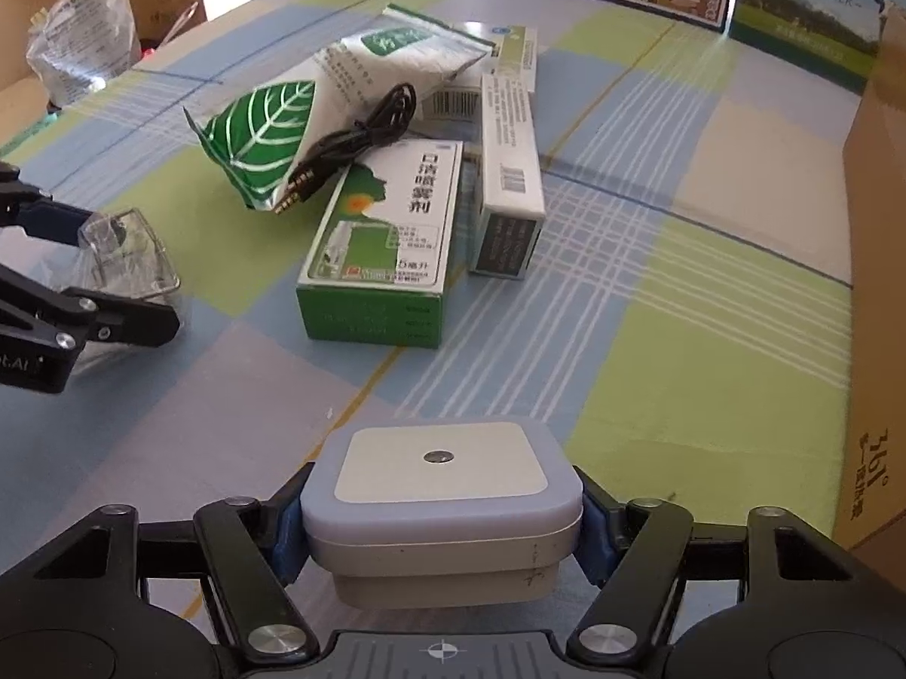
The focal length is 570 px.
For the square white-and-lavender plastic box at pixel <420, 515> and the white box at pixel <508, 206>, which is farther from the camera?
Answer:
The white box
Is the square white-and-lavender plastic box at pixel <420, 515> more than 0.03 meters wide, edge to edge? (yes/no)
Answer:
Yes
